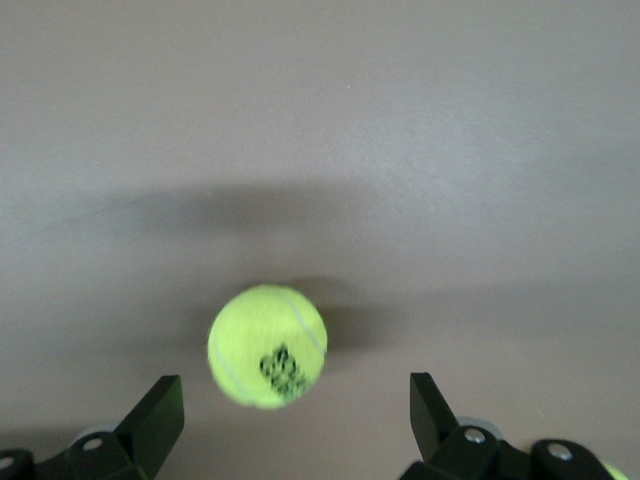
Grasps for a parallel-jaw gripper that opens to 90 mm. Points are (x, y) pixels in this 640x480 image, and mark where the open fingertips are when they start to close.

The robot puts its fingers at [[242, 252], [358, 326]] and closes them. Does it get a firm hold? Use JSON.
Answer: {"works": false, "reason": "slips"}

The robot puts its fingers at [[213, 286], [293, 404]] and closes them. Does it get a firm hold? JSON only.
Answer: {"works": true}

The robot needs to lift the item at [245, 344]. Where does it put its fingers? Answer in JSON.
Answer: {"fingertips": [[205, 306], [338, 367]]}

